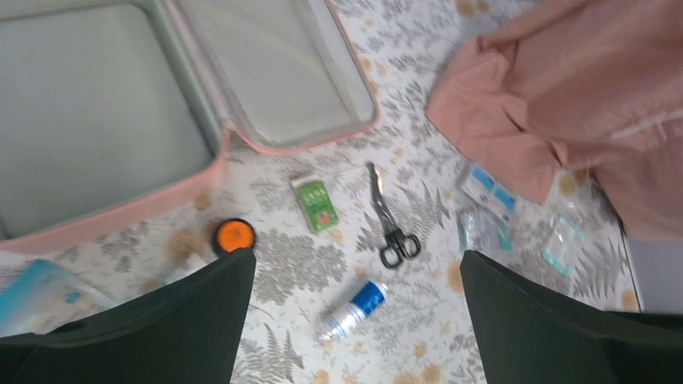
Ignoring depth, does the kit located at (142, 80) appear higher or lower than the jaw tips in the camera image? higher
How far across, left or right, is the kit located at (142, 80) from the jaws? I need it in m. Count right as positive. -0.25
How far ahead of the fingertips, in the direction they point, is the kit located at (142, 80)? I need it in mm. 292
